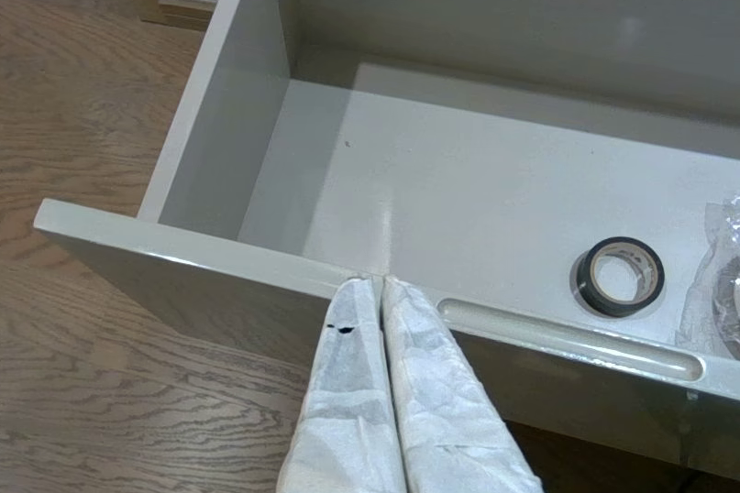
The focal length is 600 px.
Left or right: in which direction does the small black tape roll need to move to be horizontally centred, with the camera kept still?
left
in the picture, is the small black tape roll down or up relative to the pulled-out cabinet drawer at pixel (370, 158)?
down
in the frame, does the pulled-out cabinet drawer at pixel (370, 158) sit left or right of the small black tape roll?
left
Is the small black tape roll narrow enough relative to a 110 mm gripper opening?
yep
